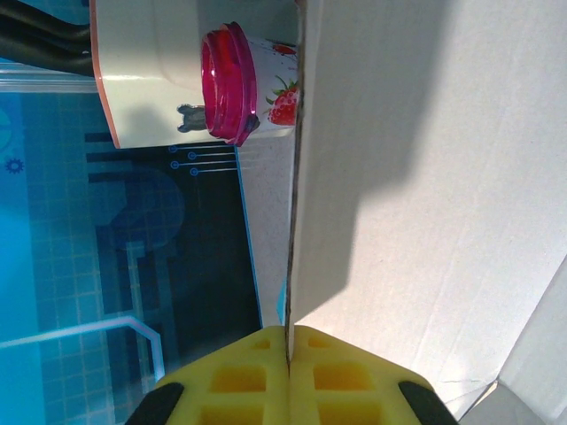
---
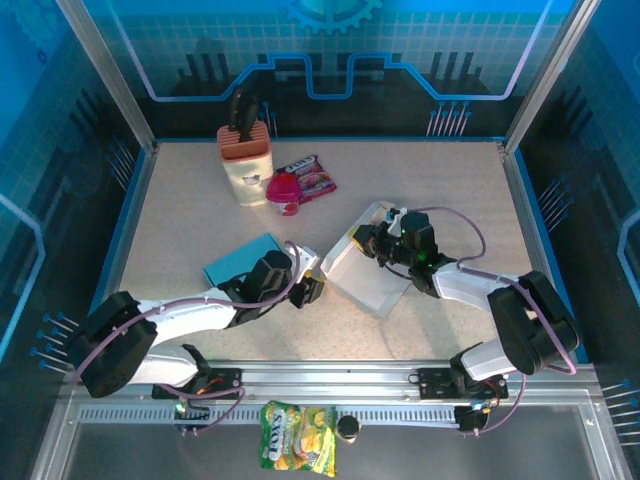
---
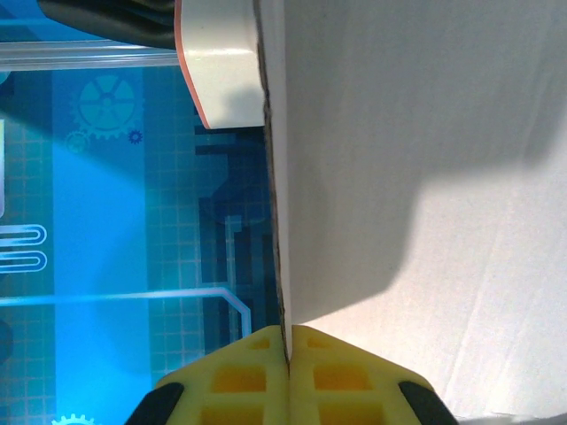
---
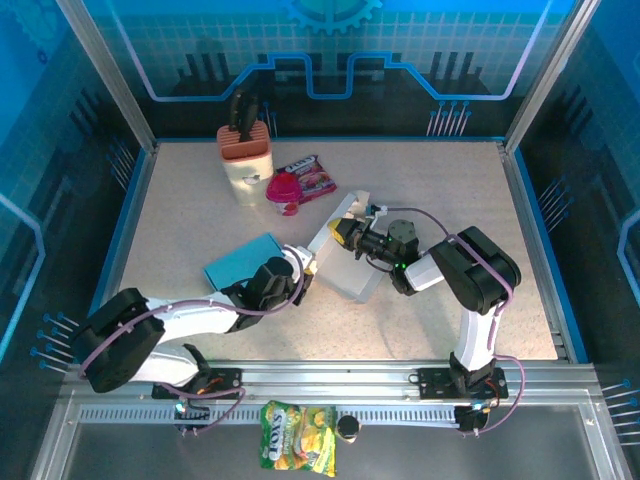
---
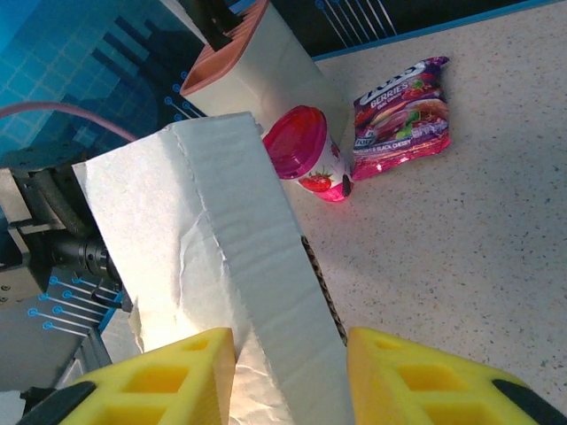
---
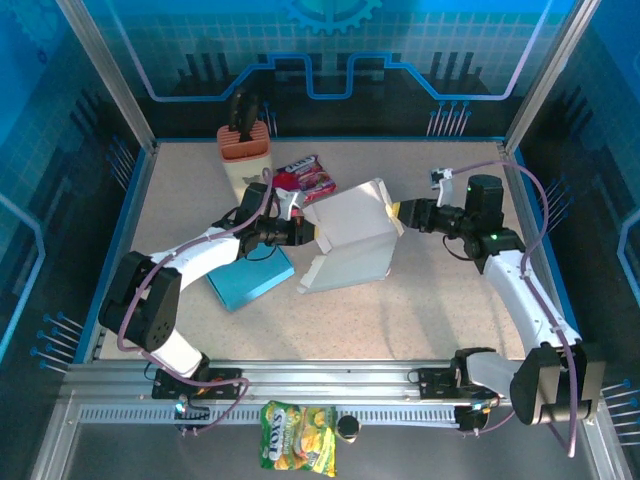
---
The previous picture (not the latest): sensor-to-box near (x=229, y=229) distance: 0.10 metres
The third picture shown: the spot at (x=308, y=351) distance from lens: 0.08 metres
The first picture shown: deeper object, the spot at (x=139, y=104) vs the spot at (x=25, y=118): The spot at (x=25, y=118)
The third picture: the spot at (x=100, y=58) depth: 0.71 metres
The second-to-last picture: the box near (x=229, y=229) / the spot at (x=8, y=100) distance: 0.75 metres
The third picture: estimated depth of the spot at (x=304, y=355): 0.07 metres
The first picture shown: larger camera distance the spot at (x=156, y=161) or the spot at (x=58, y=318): The spot at (x=156, y=161)
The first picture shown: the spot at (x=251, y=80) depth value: 0.24 metres
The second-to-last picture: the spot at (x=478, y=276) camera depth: 0.30 metres
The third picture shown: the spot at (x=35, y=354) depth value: 0.68 metres
